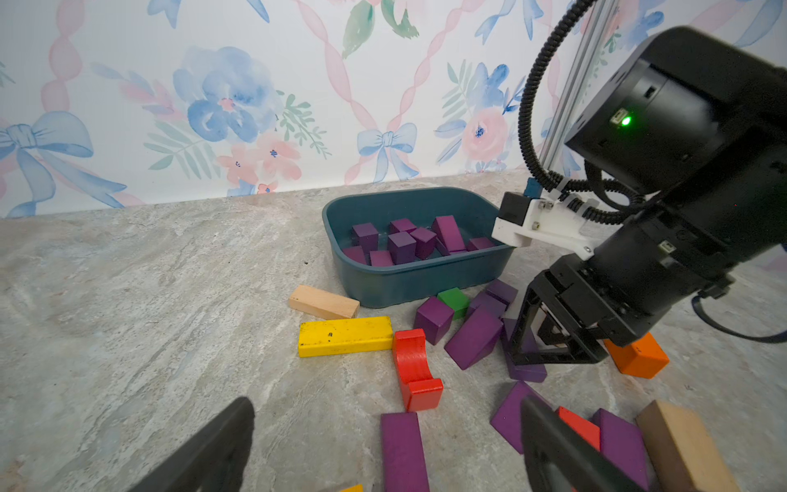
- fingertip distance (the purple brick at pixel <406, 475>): 12.6cm
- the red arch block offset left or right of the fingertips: 2.7cm right
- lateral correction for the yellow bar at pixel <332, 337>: left
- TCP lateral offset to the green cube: 7.8cm right
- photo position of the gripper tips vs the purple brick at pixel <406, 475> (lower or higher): higher
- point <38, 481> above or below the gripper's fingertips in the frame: below
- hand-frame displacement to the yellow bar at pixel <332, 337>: 5.3cm left, then 10.0cm down, then 13.7cm forward
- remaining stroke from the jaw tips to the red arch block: 8.5cm
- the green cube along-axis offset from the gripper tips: 19.1cm
